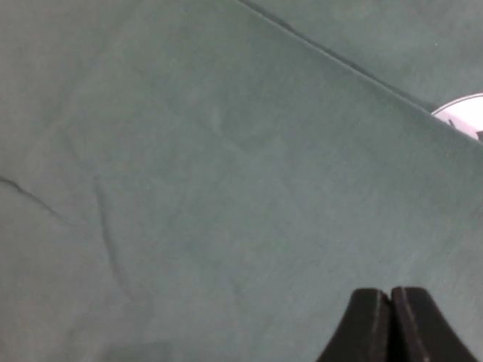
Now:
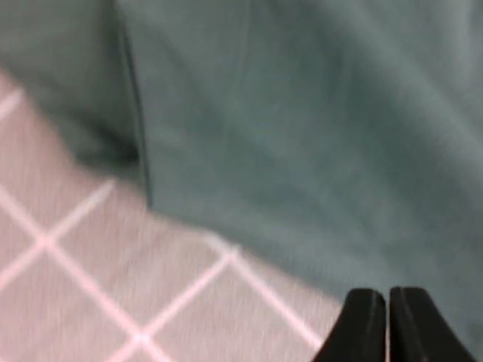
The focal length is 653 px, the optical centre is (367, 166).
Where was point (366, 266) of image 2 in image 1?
out of view
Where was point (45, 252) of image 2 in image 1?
out of view
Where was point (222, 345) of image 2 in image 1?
out of view
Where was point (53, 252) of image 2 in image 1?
out of view
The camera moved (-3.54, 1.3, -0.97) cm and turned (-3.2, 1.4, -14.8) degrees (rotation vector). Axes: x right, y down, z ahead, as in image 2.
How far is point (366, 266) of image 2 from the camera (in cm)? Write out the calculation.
Same point in image 1: out of view, so can't triangulate
Depth by eye ≈ 22.3 cm
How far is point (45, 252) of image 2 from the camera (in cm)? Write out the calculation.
Same point in image 1: out of view, so can't triangulate
Depth by eye ≈ 22.6 cm
